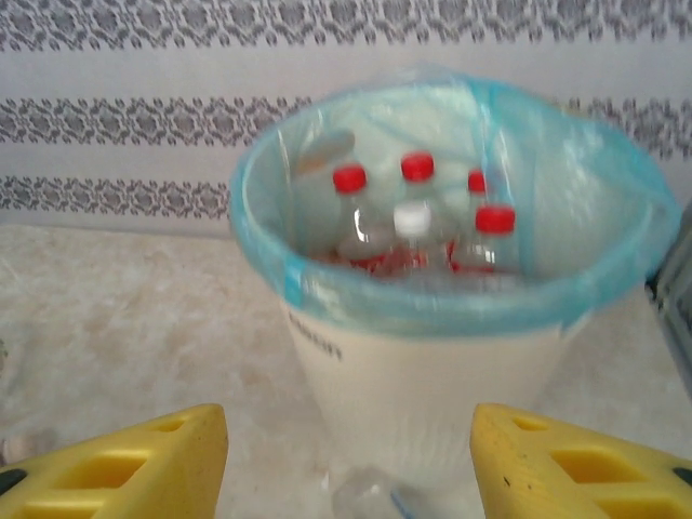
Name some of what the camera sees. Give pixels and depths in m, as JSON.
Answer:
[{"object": "round off-white turquoise-lined bin", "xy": [422, 378], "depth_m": 0.252}]

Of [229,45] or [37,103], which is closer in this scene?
[229,45]

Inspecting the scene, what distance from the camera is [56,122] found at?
0.64 meters

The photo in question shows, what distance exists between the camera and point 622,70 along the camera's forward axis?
0.46m

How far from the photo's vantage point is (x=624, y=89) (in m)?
0.47

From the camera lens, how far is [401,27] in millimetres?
472

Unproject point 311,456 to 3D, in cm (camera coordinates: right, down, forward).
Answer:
(-3.6, 20.2, 44.3)

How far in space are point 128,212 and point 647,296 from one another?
2.683 ft

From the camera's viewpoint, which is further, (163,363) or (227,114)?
(227,114)

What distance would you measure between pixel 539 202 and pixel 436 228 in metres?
0.11

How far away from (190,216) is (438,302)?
61.2 cm

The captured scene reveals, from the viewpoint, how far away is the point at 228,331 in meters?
0.58

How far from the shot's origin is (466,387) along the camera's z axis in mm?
258

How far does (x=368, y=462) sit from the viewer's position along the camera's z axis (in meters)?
0.40

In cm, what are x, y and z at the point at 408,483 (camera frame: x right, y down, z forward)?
(5.9, 20.9, 40.2)

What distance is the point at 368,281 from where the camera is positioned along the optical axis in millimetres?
206

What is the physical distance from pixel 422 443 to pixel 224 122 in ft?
1.58

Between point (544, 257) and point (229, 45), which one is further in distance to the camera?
point (229, 45)
